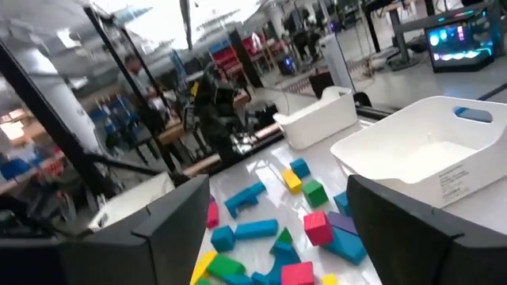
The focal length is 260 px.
Give me the in-plane correction for aiming the gripper at the red block at (318, 226). I need it in inches. Round it.
Right 3 in, then down 6 in.

fingers to the yellow block at (291, 178) how far
I need it in inches. Round it.
16 in.

How far do I need to slide sideways to line up with the green block at (315, 196)? I need it in inches. Round it.
Right 4 in.

